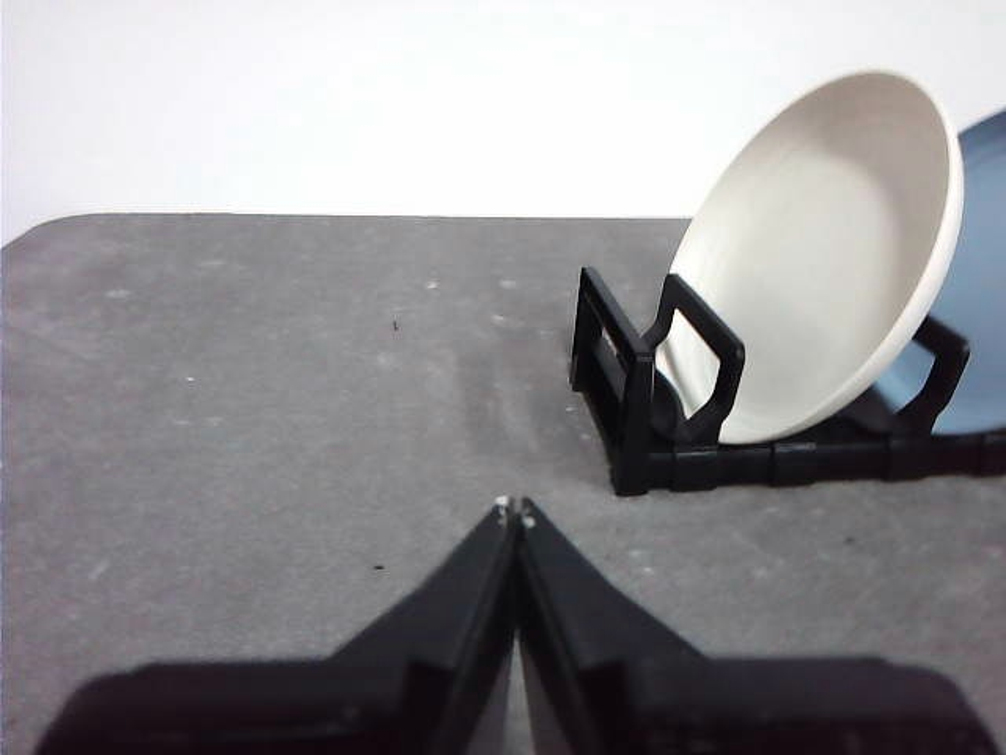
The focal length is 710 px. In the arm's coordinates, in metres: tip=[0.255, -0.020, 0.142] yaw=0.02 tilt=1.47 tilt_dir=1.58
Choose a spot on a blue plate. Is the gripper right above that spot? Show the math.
Blue plate: pixel (969, 305)
Where the gripper would land: below the image
Offset right in the image ≈ 0.267 m
Offset up in the image ≈ 0.284 m
Image right, in the arm's axes = (cos(yaw), sin(yaw)) = (cos(0.02), sin(0.02)) = (1.000, 0.020)
Image up, in the arm's axes = (-sin(yaw), cos(yaw)) = (-0.020, 1.000)
Move = offset right × image right + offset up × image up = 0.267 × (1.000, 0.020) + 0.284 × (-0.020, 1.000) = (0.261, 0.289) m
New position = tip + move = (0.255, -0.020) + (0.261, 0.289) = (0.516, 0.269) m
Distance to move = √(0.261² + 0.289²) = 0.389 m
Lined up (within 0.02 m)? 0.389 ≥ 0.02, so no
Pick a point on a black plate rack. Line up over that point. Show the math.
Black plate rack: pixel (657, 447)
Where the gripper would land: below the image
Offset right in the image ≈ 0.079 m
Offset up in the image ≈ 0.204 m
Image right, in the arm's axes = (cos(yaw), sin(yaw)) = (cos(0.02), sin(0.02)) = (1.000, 0.020)
Image up, in the arm's axes = (-sin(yaw), cos(yaw)) = (-0.020, 1.000)
Move = offset right × image right + offset up × image up = 0.079 × (1.000, 0.020) + 0.204 × (-0.020, 1.000) = (0.075, 0.206) m
New position = tip + move = (0.255, -0.020) + (0.075, 0.206) = (0.330, 0.186) m
Distance to move = √(0.075² + 0.206²) = 0.219 m
Lined up before the move (within 0.02 m)? 0.219 ≥ 0.02, so no
